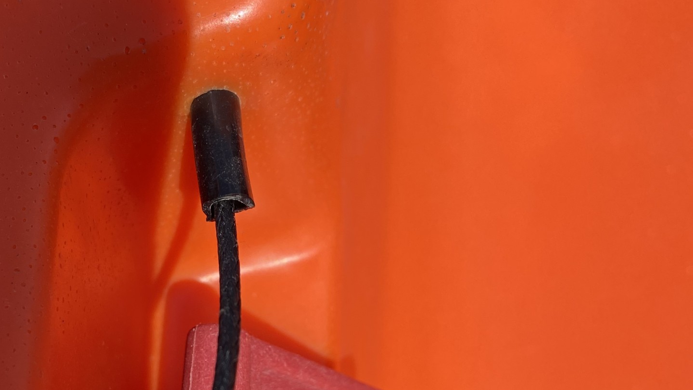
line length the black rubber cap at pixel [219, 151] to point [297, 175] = 36 mm
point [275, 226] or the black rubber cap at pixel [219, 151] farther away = point [275, 226]
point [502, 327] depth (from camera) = 246 mm
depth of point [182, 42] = 196 mm
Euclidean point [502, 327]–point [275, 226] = 56 mm
